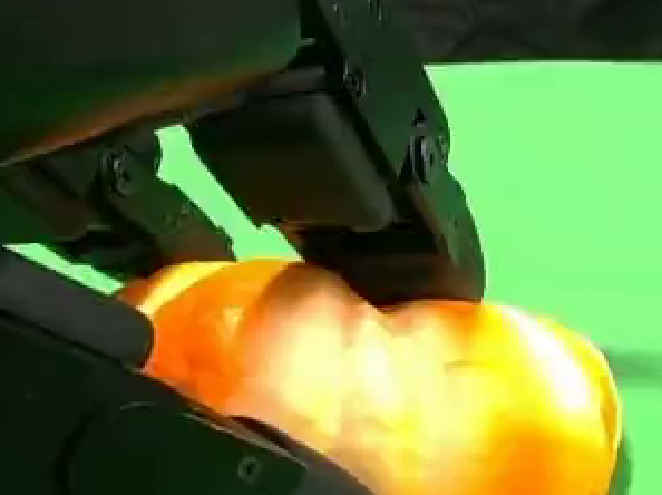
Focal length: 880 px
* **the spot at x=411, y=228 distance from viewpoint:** 138 mm
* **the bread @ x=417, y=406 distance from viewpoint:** 129 mm
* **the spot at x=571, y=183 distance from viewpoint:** 329 mm
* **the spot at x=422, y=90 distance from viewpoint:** 134 mm
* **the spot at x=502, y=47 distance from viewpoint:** 877 mm
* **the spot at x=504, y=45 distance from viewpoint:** 875 mm
